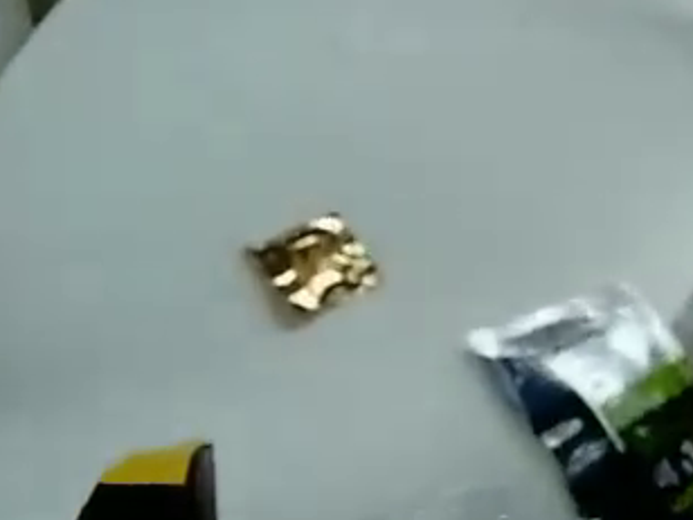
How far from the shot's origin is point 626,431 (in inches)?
7.57

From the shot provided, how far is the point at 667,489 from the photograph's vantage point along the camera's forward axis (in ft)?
0.555

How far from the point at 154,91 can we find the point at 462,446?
1.294 feet

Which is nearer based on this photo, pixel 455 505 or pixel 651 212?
pixel 455 505

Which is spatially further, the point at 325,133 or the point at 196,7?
the point at 196,7

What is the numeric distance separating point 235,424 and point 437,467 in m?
0.095

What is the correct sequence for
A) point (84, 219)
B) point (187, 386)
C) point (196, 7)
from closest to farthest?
1. point (187, 386)
2. point (84, 219)
3. point (196, 7)

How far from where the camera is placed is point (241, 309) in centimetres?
25.3

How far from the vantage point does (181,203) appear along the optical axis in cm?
30.7

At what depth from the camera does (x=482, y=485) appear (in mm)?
188

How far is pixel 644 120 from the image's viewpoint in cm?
39.3

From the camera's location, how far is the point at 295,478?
0.195 meters

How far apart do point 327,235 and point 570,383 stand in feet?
0.530

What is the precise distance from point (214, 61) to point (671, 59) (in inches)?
23.66

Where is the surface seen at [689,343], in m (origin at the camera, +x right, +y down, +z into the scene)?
(0.193, 0.051, 0.219)

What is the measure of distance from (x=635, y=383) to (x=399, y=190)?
191mm

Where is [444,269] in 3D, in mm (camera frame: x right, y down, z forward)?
(56, 5, 270)

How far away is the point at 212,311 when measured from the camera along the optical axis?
253 mm

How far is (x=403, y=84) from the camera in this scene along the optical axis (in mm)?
409

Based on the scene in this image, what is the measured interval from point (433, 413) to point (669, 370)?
5.29 inches

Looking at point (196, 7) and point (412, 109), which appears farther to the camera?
point (196, 7)

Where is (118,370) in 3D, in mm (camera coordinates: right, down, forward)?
(-124, 57, 228)

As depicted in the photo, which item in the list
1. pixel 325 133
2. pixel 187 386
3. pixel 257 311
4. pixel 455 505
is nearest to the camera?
pixel 455 505
